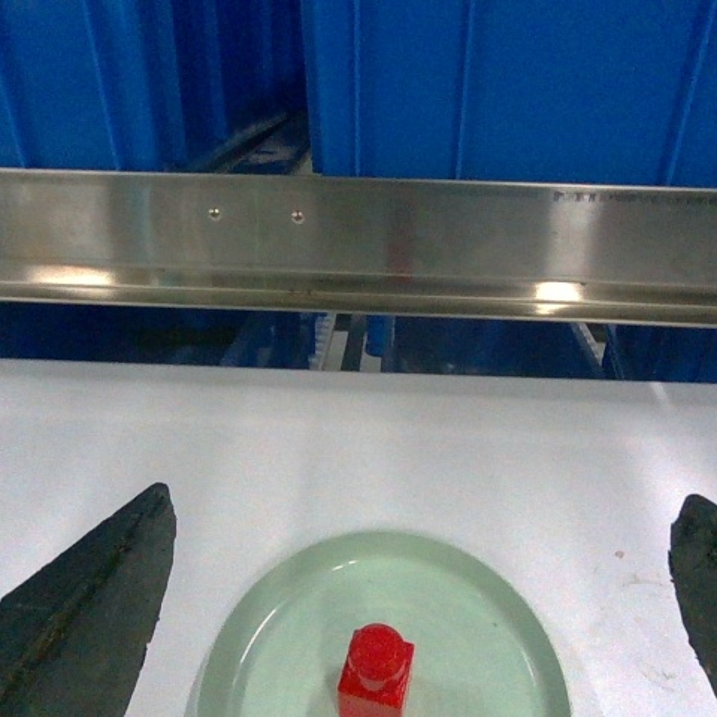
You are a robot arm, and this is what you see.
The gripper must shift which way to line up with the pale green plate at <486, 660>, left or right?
right
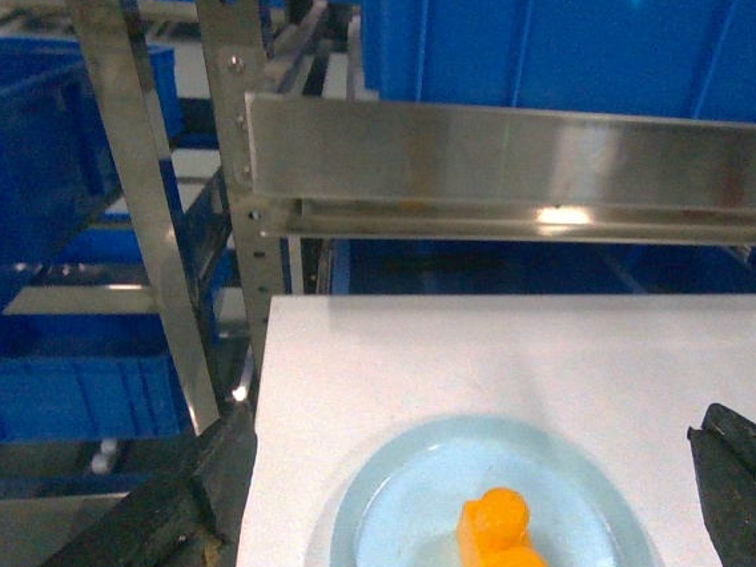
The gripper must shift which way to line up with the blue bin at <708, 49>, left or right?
right
